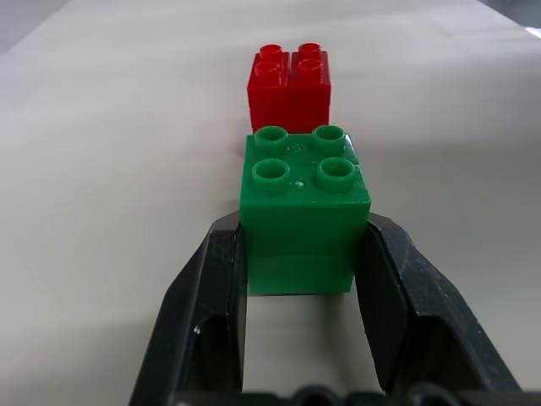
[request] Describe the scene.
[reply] A black two-fingered gripper holds a green toy block with round studs on top. A red studded block sits behind it on a pale, whitish surface.
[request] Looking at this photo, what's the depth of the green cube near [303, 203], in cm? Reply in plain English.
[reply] It's 7.9 cm away.
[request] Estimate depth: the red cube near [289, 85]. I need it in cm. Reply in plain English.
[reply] 13.2 cm.
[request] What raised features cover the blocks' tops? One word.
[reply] Studs
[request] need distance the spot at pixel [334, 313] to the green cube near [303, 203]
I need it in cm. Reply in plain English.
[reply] Around 3.1 cm.
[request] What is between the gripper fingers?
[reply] A green toy block
